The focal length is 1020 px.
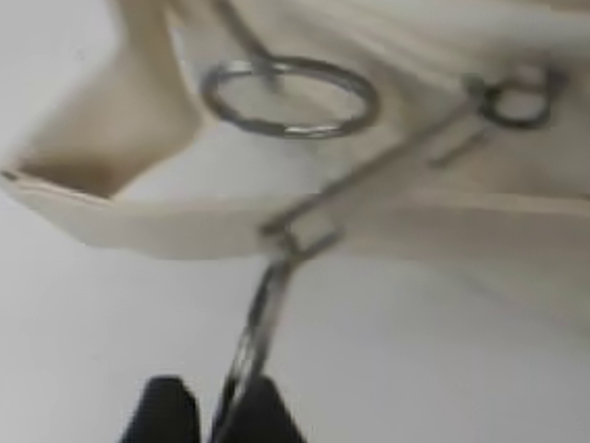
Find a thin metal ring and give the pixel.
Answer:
[260, 340]

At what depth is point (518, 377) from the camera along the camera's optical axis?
0.196m

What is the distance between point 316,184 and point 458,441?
0.201 ft

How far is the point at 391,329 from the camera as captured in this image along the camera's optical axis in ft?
0.678

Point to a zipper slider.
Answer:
[514, 105]

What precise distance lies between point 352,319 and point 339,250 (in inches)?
0.57

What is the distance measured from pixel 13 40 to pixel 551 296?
15.2 centimetres

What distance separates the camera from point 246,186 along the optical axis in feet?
0.741

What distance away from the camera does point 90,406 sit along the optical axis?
0.225 metres

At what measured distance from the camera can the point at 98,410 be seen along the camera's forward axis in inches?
8.82

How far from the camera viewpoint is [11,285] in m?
0.242

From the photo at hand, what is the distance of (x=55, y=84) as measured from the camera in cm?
25.4

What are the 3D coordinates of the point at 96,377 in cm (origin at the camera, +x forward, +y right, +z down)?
(22.6, -4.5, 3.5)

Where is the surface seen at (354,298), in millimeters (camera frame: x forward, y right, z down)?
(211, 12, 16)

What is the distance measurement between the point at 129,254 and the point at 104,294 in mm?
11

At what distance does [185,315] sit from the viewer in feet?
0.731
